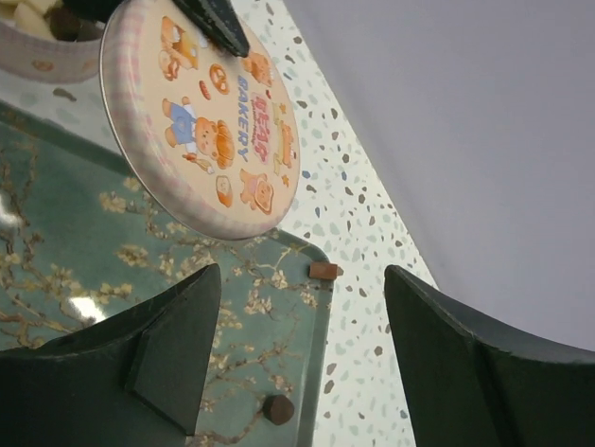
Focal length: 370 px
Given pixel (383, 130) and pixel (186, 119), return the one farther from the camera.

pixel (383, 130)

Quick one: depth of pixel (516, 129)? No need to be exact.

about 51 cm

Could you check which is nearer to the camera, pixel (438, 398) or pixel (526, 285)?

pixel (438, 398)

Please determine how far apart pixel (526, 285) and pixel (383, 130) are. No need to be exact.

about 36 cm

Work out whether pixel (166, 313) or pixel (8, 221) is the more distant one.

pixel (8, 221)

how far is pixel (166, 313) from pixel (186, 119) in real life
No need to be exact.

about 10 cm

